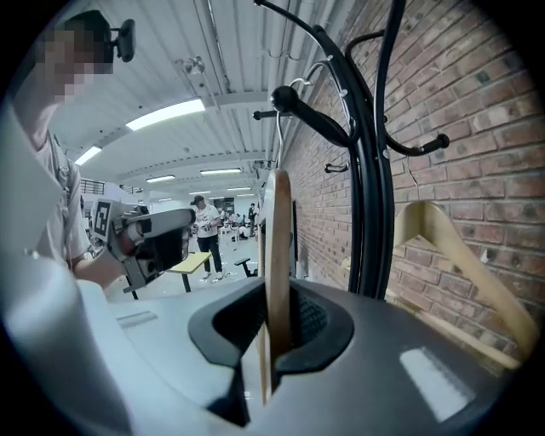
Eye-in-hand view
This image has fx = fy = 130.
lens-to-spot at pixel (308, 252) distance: 1.6 m
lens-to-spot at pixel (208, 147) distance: 2.6 m
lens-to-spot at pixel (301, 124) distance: 1.4 m
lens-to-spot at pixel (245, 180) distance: 3.9 m
